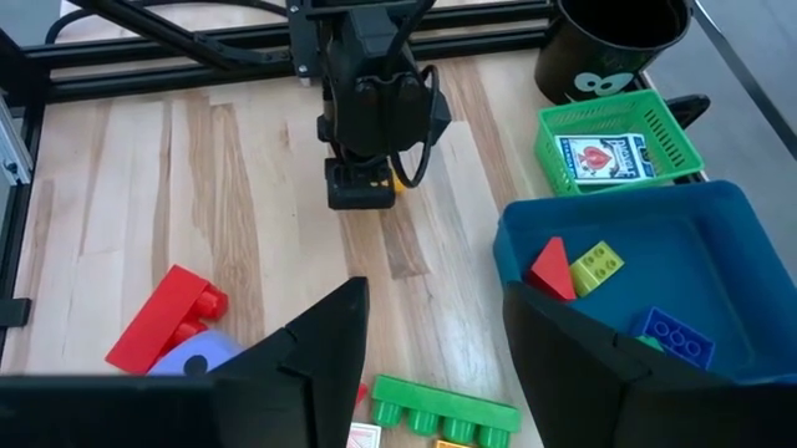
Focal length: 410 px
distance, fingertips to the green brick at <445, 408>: 27.4 cm
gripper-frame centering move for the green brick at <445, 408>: right by 2.9 cm; down by 21.2 cm
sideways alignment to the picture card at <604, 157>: right by 22.7 cm
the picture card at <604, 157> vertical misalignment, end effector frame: down by 3.3 cm
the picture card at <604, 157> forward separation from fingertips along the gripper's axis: 36.8 cm
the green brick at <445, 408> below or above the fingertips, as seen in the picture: below
